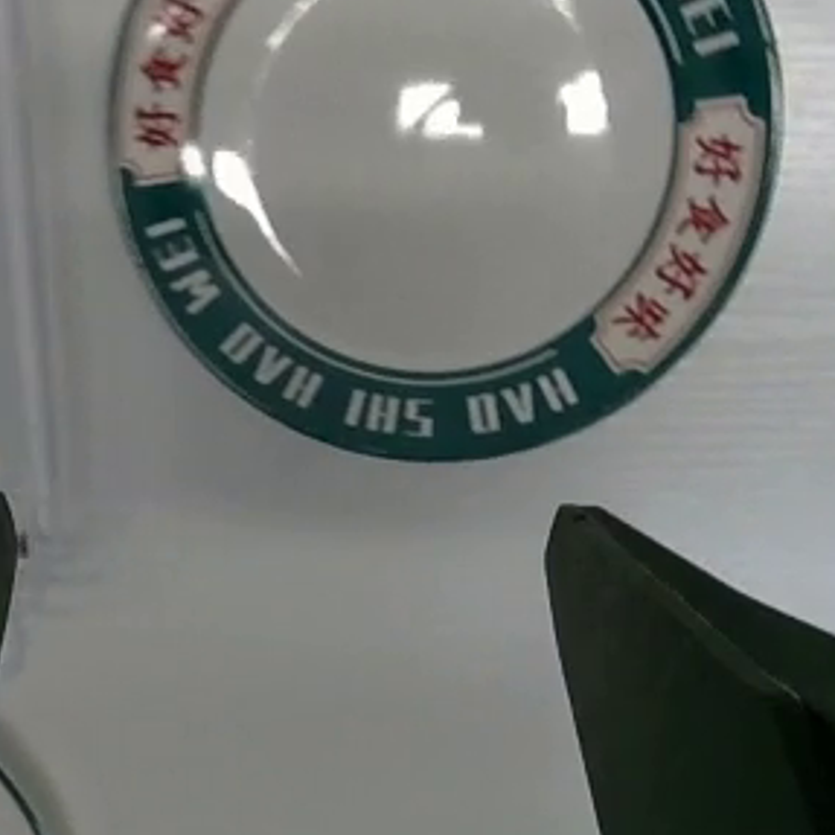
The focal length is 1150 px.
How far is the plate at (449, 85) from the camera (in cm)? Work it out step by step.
Physical size ≈ 18.2 cm
Edge pixels: (112, 120), (778, 120)
Apparent size = 778 − 112 = 666 px
Distance from the camera = focal length × physical size ÷ apparent size = 1150 × 18.2 ÷ 666 = 31.4 cm
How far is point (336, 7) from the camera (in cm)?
32.1
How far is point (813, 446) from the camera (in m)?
0.323
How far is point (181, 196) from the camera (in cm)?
33.5
